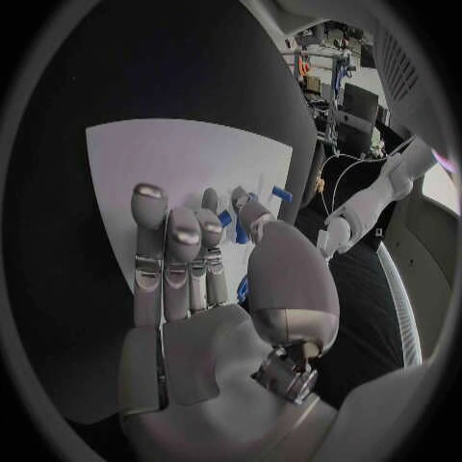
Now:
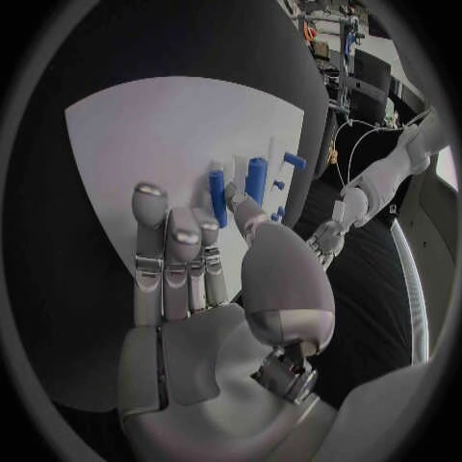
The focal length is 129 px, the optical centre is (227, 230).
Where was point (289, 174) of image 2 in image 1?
[276, 206]
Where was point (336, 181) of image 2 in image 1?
[321, 209]
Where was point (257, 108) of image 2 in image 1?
[250, 148]
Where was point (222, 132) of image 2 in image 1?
[219, 170]
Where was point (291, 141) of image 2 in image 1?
[279, 176]
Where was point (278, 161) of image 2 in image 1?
[267, 194]
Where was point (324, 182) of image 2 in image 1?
[311, 209]
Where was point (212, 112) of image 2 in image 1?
[212, 152]
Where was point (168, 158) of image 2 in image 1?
[173, 190]
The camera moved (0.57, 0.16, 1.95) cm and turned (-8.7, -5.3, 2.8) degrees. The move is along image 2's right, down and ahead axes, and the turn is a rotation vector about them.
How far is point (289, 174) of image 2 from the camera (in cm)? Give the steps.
Match in image 1: (276, 206)
Lens distortion: too large to triangulate
Depth by eye ~ 29.4 cm
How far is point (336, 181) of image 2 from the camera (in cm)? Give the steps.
Match in image 1: (321, 209)
Lens distortion: too large to triangulate
Depth by eye ~ 202.9 cm
